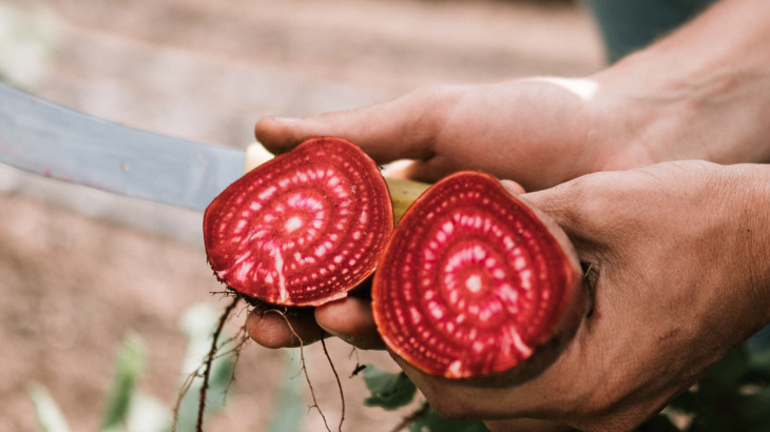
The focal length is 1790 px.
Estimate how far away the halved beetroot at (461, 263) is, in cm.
67.1
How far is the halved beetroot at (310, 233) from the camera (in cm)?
71.0
